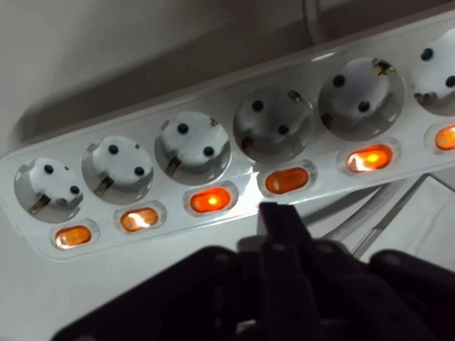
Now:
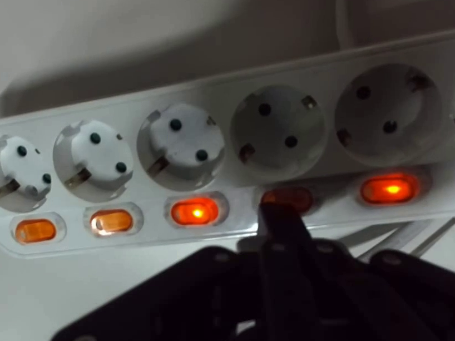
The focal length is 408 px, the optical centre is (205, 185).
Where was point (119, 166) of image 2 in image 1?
[137, 170]
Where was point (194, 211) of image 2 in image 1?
[210, 200]
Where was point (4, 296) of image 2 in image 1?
[44, 298]
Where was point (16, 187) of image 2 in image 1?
[48, 201]
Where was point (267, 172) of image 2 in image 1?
[267, 158]
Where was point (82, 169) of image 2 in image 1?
[105, 177]
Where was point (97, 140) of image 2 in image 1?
[115, 150]
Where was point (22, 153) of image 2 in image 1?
[49, 171]
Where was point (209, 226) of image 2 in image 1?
[224, 210]
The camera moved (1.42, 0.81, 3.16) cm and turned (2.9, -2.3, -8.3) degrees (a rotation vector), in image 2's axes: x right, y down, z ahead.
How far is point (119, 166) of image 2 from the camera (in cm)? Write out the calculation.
In image 1: (137, 170)
Lens distortion: small
Corrected for the turn = (137, 170) rotated by (-2.9, 2.3, 8.3) degrees = (155, 182)
Parallax in x = 155 - 119 = 36 px
Pixels from centre = 155 - 205 = -50 px
Depth = (focal length · move right - pixels from centre · move ahead) / parallax = (408 · 1.42 - (-50) · 3.16) / 36 = (579.36 - (-158)) / 36 = 737.36 / 36 = 20.5 cm
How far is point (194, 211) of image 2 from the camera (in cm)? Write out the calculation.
In image 1: (210, 200)
Lens distortion: small
Corrected for the turn = (210, 200) rotated by (-2.9, 2.3, 8.3) degrees = (223, 222)
Parallax in x = 223 - 194 = 29 px
Pixels from centre = 223 - 205 = 18 px
Depth = (focal length · move right - pixels from centre · move ahead) / parallax = (408 · 1.42 - 18 · 3.16) / 29 = (579.36 - 56.88) / 29 = 522.48 / 29 = 18.0 cm
